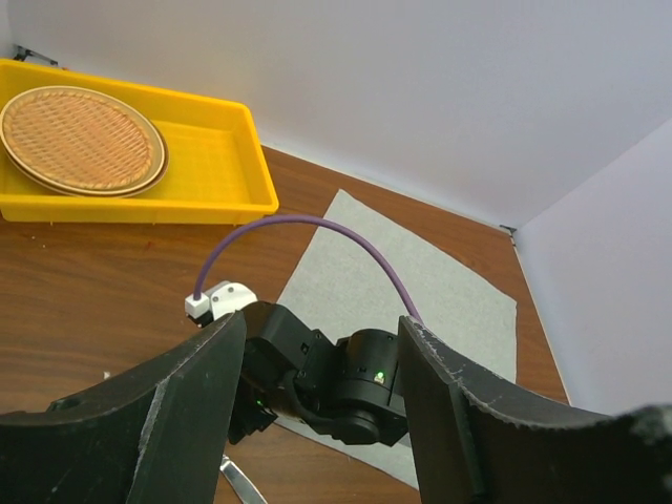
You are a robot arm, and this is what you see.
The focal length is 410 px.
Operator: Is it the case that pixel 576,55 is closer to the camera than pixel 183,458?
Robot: no
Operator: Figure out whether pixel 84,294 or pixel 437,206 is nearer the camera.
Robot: pixel 84,294
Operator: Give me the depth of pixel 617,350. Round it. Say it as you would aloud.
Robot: eighty-six centimetres
